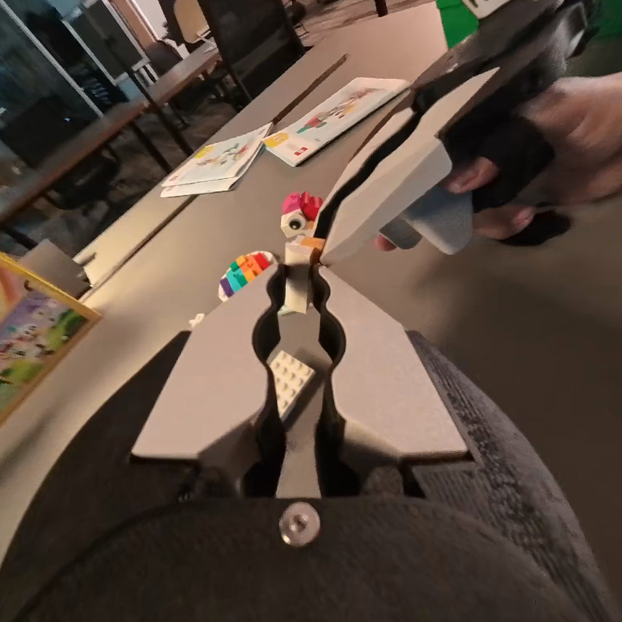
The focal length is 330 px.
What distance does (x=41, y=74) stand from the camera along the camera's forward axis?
172.74 inches

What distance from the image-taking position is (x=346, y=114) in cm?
41.3

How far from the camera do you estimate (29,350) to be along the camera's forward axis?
0.351 metres

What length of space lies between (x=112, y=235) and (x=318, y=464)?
535 mm

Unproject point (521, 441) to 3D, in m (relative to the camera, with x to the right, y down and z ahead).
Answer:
(0.043, 0.026, 0.069)

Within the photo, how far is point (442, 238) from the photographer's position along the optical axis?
0.154 meters

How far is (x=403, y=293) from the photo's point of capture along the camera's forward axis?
228 mm

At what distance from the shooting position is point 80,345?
37.6 centimetres

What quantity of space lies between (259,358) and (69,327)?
389 millimetres

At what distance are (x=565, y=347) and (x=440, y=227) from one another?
90 mm

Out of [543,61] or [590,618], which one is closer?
[590,618]

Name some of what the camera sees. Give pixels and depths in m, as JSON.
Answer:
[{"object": "larger white plate", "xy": [291, 379], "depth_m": 0.210}]

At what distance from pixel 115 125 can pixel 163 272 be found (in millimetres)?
2051

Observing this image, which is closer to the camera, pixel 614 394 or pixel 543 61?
pixel 543 61

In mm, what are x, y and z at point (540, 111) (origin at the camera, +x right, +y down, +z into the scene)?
(103, -90, 147)

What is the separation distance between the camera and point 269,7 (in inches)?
67.78

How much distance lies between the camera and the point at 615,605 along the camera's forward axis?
11.8cm

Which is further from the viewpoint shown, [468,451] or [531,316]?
[531,316]
